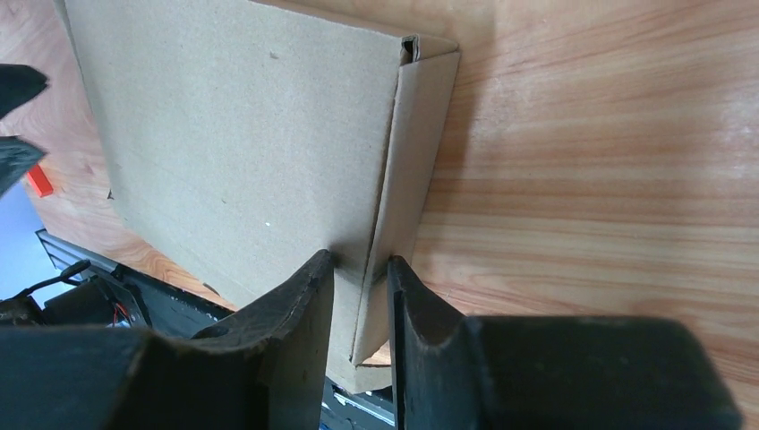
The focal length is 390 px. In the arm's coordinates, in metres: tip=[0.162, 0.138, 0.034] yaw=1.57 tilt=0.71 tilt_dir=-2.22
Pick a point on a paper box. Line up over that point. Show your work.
Paper box: pixel (269, 105)
Going straight down, the gripper lands at: (360, 259)
Offset right in the image ≈ -0.033 m
Offset up in the image ≈ 0.056 m
Image right, in the arm's axes = (cos(yaw), sin(yaw)) = (cos(1.57), sin(1.57)) = (0.001, 1.000)
Image up, in the arm's axes = (-sin(yaw), cos(yaw)) = (-1.000, 0.001)
Move = offset right × image right + offset up × image up = -0.033 × (0.001, 1.000) + 0.056 × (-1.000, 0.001) = (-0.056, -0.033) m
New position = tip + move = (0.162, 0.138) + (-0.056, -0.033) = (0.106, 0.105) m
Length of the move = √((-0.056)² + (-0.033)²) = 0.065 m
Already lined up (within 0.02 m)? 0.065 ≥ 0.02, so no
